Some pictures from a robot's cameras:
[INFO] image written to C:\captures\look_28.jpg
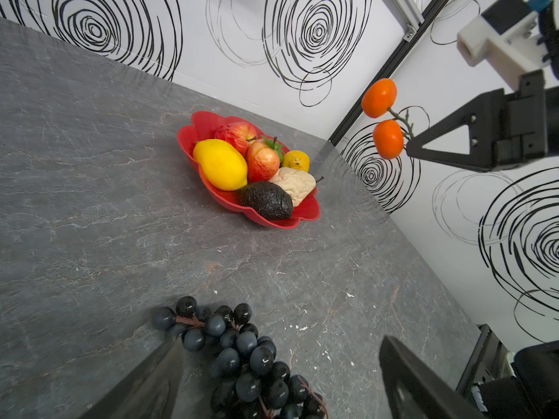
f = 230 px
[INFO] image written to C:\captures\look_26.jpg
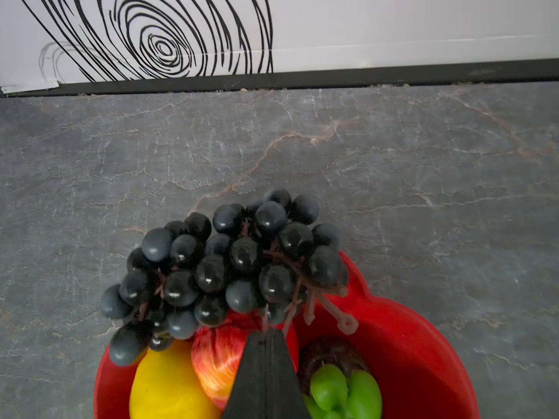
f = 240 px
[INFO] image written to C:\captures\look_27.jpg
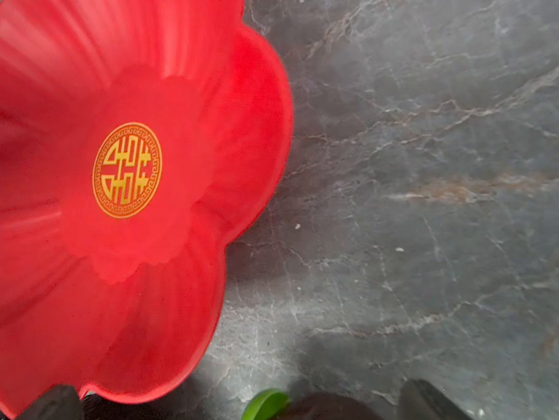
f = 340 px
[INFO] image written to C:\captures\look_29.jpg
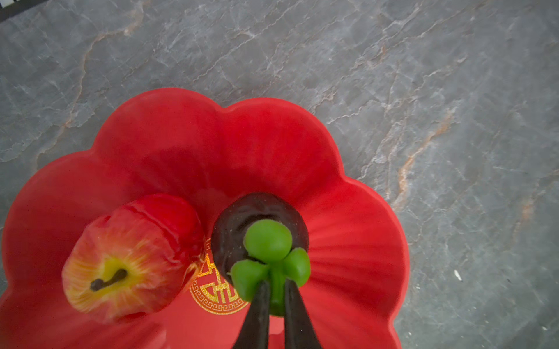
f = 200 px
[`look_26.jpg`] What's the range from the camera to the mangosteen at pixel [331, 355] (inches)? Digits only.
6.0

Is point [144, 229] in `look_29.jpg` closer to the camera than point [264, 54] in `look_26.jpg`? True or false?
True.

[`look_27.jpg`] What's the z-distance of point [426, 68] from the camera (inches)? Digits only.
6.4

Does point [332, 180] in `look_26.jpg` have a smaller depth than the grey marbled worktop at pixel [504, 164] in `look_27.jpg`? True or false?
False.

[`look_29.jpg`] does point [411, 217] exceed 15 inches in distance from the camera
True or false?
False.

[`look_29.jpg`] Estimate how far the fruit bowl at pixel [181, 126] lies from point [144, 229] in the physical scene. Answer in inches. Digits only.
2.7

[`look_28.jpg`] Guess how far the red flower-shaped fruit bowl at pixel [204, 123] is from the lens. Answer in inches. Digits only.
15.5

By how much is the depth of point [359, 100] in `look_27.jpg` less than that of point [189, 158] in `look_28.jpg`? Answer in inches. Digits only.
5.4

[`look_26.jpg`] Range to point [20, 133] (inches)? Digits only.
13.0

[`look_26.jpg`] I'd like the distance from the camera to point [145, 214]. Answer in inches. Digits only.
10.1

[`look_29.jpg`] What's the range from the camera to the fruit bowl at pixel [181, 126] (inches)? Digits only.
5.4

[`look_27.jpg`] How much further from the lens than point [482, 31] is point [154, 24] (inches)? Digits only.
1.4

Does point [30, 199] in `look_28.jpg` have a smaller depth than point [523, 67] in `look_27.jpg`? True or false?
False.

